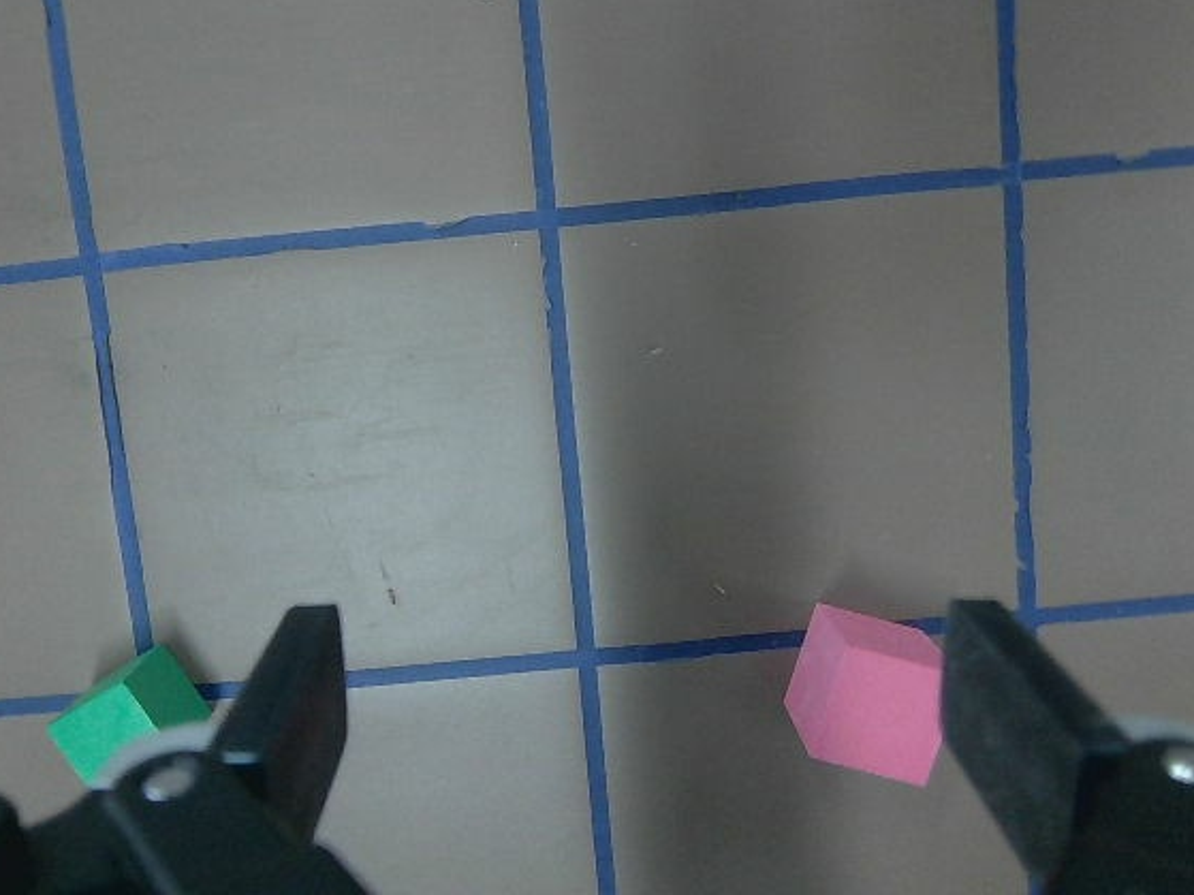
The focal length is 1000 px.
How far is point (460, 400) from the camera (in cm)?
52.0
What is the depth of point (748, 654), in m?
0.536
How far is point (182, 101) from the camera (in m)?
0.503
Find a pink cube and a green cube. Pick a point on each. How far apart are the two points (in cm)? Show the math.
Pink cube: at (868, 671), depth ≈ 46.9 cm
Green cube: at (148, 697), depth ≈ 50.3 cm
Difference in the image plane ≈ 35.3 cm
Depth difference = 50.3 - 46.9 = 3.4 cm
Distance = √(difference in the image plane² + depth difference²) = √(35.3² + 3.4²) = 35.5 cm
